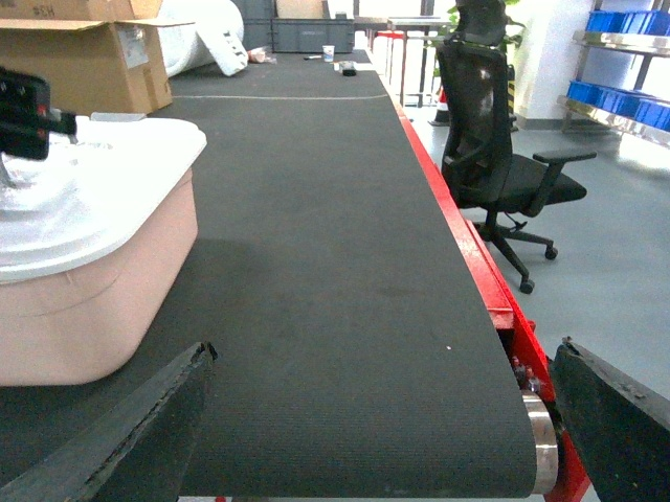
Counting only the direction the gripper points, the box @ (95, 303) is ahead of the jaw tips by 18 cm.
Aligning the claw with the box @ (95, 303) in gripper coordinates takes 20 cm to the left and 12 cm down.
